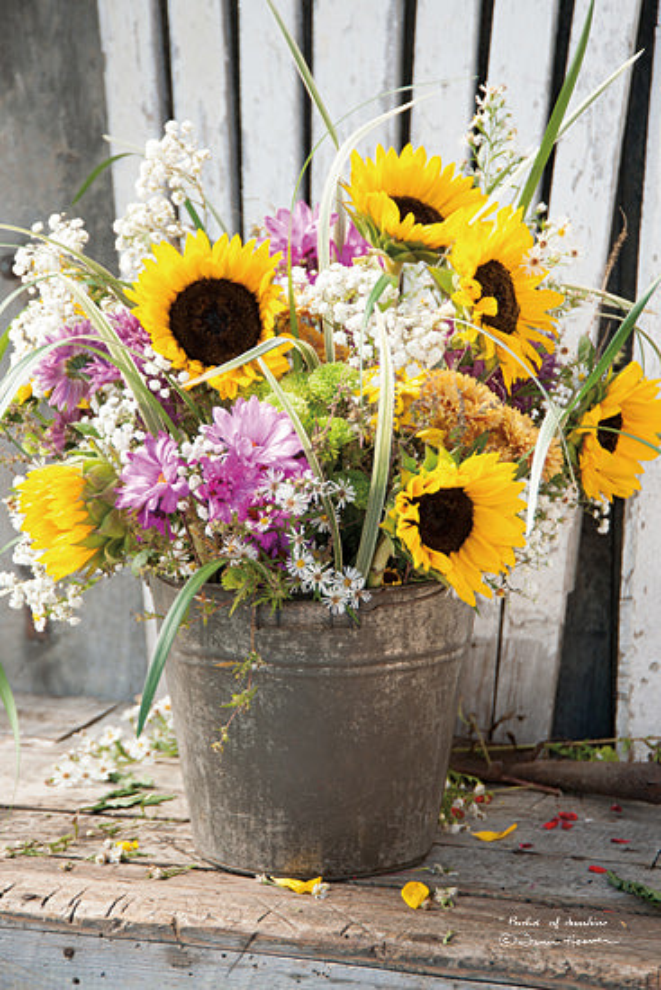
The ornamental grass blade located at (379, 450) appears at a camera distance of 118 cm.
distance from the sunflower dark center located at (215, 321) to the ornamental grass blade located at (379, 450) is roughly 18 cm
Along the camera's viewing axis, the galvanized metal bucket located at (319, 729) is 126 cm out.
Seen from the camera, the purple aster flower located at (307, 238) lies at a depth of 141 cm.
